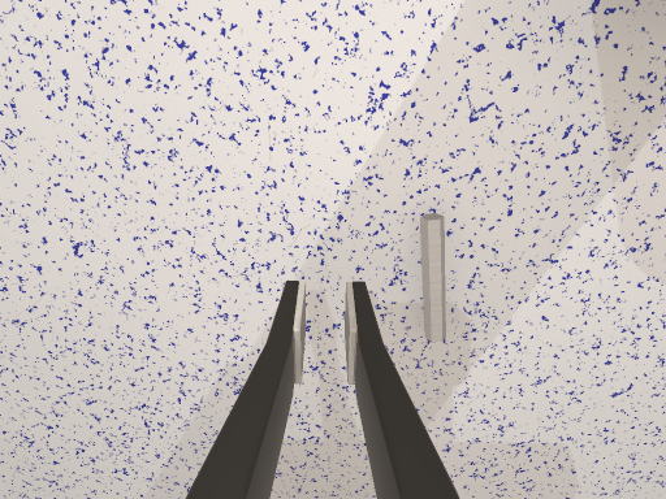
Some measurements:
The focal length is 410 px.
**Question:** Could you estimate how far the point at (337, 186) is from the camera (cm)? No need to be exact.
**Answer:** 14 cm

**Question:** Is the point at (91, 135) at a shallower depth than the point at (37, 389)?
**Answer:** yes

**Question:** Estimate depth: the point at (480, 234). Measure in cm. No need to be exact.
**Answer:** 14 cm

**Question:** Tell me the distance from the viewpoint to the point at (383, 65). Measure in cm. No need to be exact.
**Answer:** 12 cm

